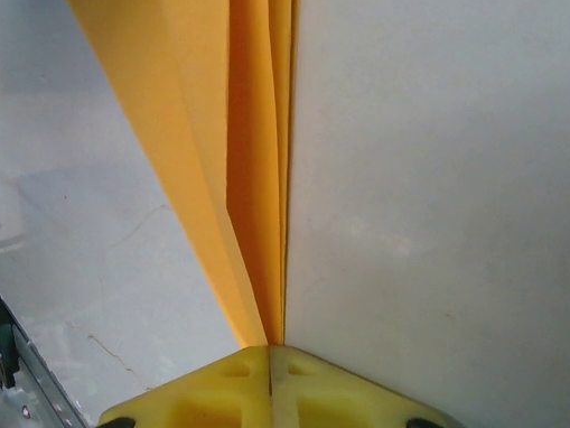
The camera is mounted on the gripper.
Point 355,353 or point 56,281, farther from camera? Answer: point 56,281
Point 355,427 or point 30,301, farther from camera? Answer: point 30,301
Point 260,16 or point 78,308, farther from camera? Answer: point 78,308
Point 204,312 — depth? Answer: ~11.2 centimetres
